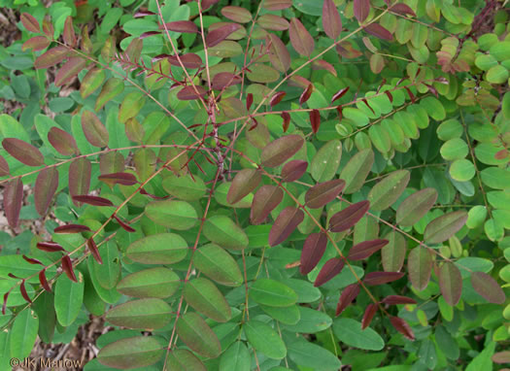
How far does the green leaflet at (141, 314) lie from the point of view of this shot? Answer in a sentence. The scene depth at the green leaflet at (141, 314) is 362 mm.
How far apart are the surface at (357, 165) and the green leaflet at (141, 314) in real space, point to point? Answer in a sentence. From the surface at (357, 165) to the green leaflet at (141, 314) it is 166 mm.
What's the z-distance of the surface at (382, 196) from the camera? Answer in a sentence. Along the camera's viewing axis, the surface at (382, 196) is 400 mm out.
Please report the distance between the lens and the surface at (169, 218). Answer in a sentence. The surface at (169, 218) has a depth from the camera of 393 mm.
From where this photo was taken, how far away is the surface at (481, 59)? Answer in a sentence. The estimated depth of the surface at (481, 59) from the camera is 483 mm.
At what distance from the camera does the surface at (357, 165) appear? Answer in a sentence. The surface at (357, 165) lies at roughly 408 mm from the camera.
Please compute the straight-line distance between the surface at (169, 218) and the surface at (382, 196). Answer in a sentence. The distance separating the surface at (169, 218) and the surface at (382, 196) is roughly 137 mm.
